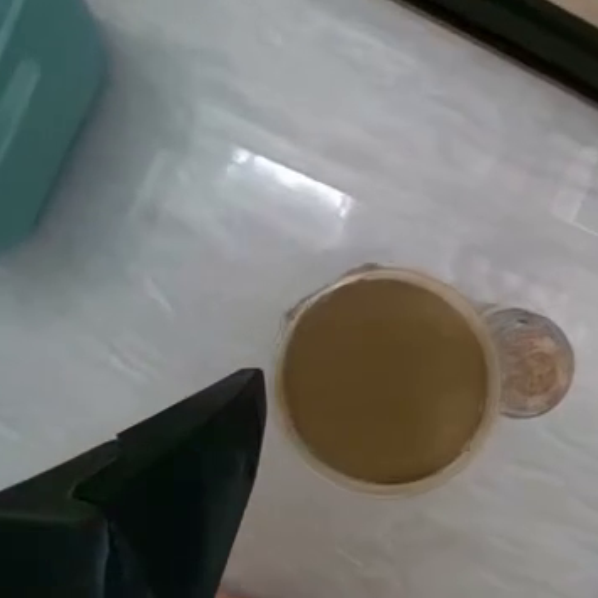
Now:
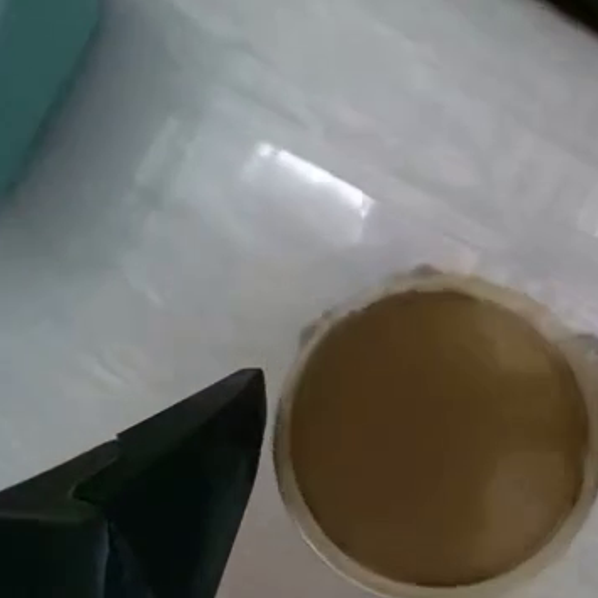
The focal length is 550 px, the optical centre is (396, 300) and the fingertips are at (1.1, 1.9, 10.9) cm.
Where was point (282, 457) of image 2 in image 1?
[279, 405]
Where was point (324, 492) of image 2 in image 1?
[310, 423]
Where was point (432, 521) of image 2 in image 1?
[388, 439]
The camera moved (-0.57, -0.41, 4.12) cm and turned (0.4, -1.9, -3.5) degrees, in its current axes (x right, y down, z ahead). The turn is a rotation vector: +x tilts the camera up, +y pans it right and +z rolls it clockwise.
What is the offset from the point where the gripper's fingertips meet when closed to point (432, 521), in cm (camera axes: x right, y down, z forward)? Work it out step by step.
Same point in image 1: (388, 439)
Lens distortion: small
With the camera's turn undone = (388, 439) rotated by (-0.4, 1.9, 3.5) degrees = (398, 443)
Shift in y = 443 - 521 = -78 px
Pixels from centre = 443 - 300 = 143 px
Depth = (focal length * move down - pixels from centre * move ahead) / shift = (550 * (-0.41) - 143 * 4.12) / (-78) = (-225.5 - 589.16) / (-78) = -814.66 / (-78) = 10.4 cm
Right of the camera = (x - centre x) * depth / focal length = (432 - 396) * 10.4 / 550 = 0.7 cm
Down from the camera = (y - centre y) * depth / focal length = (521 - 300) * 10.4 / 550 = 4.2 cm
From the fingertips = (right, down, depth) - fingertips = (0.7, 4.2, 10.4) - (1.1, 1.9, 10.9) = (-0.4, 2.3, -0.5) cm
Between the fingers? no
